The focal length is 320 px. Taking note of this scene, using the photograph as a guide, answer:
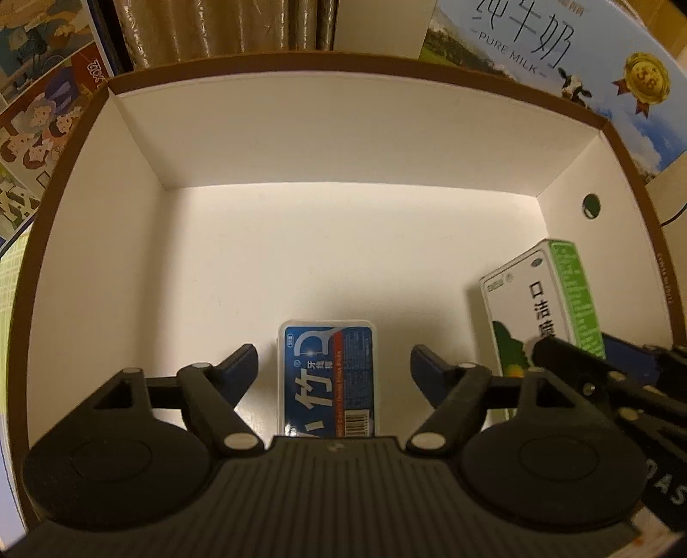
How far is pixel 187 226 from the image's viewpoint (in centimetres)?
22.1

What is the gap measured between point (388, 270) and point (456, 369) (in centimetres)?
12.4

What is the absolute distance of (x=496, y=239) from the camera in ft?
0.791

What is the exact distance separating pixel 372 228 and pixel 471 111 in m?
0.110

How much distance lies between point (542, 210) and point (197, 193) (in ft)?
1.000

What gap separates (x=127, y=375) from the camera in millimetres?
81

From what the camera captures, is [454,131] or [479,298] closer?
[454,131]

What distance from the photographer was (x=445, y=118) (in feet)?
0.575

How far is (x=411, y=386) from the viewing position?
0.647 feet

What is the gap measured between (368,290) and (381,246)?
35 mm

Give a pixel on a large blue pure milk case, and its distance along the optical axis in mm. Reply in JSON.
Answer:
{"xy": [558, 52], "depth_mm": 176}

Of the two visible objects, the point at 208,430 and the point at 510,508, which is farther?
the point at 208,430

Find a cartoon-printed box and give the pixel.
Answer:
(39, 107)

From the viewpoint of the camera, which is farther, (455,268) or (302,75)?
(455,268)

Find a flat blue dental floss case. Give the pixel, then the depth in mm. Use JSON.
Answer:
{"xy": [329, 378], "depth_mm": 163}

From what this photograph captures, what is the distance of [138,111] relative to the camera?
14.9 cm

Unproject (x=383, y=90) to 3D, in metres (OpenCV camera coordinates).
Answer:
(0.026, -0.101, 0.156)

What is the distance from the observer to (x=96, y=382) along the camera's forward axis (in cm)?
12.8

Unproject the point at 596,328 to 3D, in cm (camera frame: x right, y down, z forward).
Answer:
(13.0, 2.8, 11.9)

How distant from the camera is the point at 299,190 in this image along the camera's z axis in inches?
9.37
